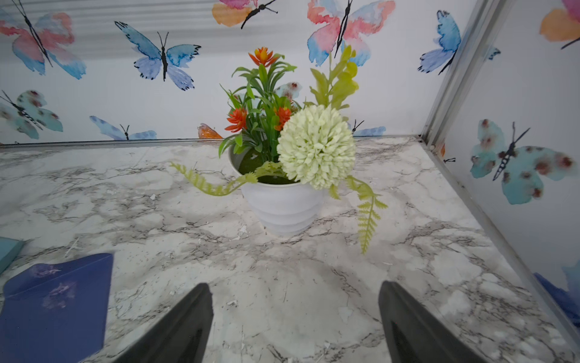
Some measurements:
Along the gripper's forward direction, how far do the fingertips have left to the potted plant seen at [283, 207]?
The potted plant seen at [283, 207] is 0.119 m ahead.
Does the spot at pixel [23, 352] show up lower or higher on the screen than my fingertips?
In the picture, the spot at pixel [23, 352] appears lower than the fingertips.
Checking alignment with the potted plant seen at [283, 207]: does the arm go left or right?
Left!
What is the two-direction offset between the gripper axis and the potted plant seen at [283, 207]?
The alignment correction needed for the potted plant seen at [283, 207] in the gripper frame is 0.011 m left and 0.032 m down.
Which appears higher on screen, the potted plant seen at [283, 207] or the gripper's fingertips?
The potted plant seen at [283, 207] is higher in the image.
